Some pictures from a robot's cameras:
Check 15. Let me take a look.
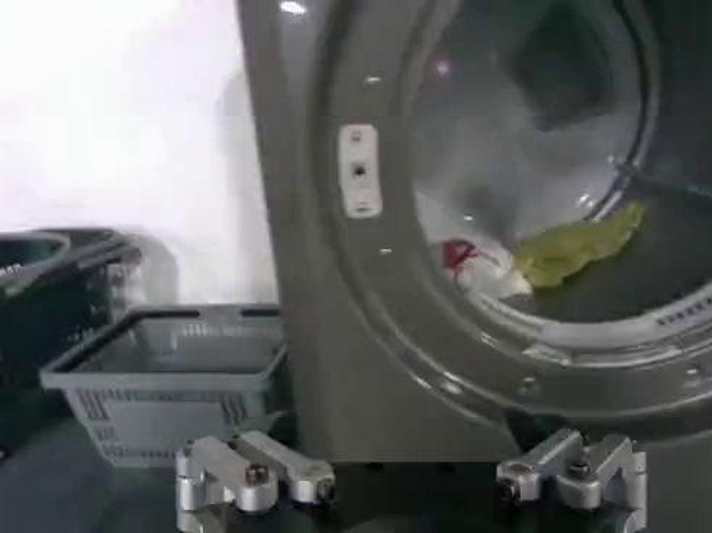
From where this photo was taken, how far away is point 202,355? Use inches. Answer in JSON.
{"value_in": 3.1}

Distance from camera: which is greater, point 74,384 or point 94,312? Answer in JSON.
{"value": "point 94,312"}

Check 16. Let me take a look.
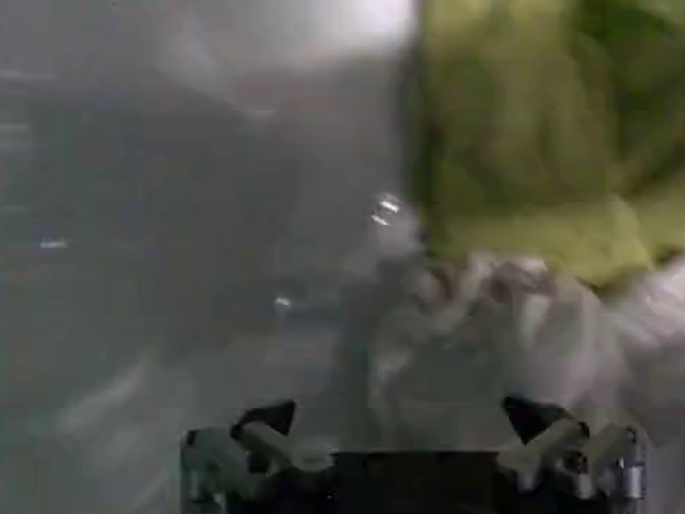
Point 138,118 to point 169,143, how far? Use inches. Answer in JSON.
{"value_in": 0.6}

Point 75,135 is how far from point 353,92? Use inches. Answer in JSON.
{"value_in": 5.0}

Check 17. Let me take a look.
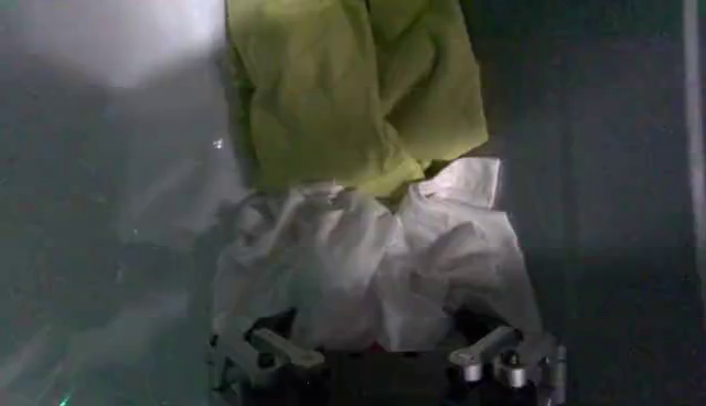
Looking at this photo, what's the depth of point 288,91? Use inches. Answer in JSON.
{"value_in": 7.3}

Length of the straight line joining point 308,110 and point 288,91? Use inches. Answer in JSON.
{"value_in": 0.6}

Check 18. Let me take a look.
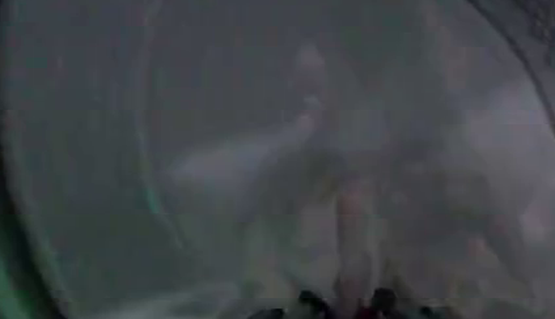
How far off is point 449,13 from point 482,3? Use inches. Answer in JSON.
{"value_in": 0.5}

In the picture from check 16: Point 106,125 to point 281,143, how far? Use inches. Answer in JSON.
{"value_in": 2.9}

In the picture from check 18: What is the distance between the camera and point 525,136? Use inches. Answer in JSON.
{"value_in": 5.6}

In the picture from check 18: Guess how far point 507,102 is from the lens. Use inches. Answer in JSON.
{"value_in": 5.6}

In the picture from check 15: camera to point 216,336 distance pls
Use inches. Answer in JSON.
{"value_in": 3.1}

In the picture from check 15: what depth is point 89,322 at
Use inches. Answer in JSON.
{"value_in": 3.3}

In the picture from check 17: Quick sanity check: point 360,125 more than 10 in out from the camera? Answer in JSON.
{"value": false}

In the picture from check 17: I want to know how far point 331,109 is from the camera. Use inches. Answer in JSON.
{"value_in": 7.3}

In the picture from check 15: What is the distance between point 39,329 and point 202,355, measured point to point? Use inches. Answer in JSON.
{"value_in": 1.0}

